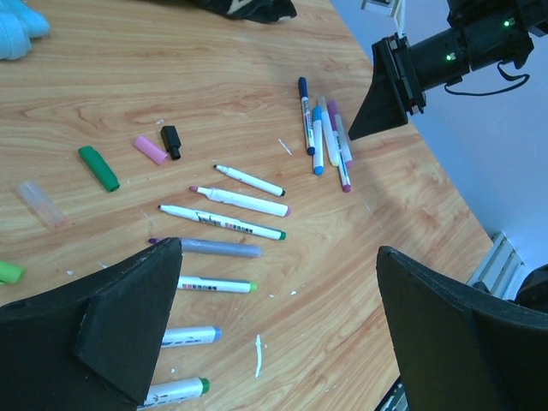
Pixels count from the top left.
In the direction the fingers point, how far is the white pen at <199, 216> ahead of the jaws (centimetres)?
10.7 cm.
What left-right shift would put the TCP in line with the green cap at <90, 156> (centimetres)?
From here, 15.7 cm to the left.
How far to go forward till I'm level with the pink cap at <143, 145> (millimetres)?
Something like 156 mm.
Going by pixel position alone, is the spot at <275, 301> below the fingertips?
Yes.
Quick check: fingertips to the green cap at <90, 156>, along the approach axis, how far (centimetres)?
Roughly 12.2 cm.
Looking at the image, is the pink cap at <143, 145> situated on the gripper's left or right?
Pretty sure it's left.
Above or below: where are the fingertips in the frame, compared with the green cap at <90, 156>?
In the frame, the fingertips are below the green cap at <90, 156>.
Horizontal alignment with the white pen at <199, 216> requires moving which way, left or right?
From what I can see, left.
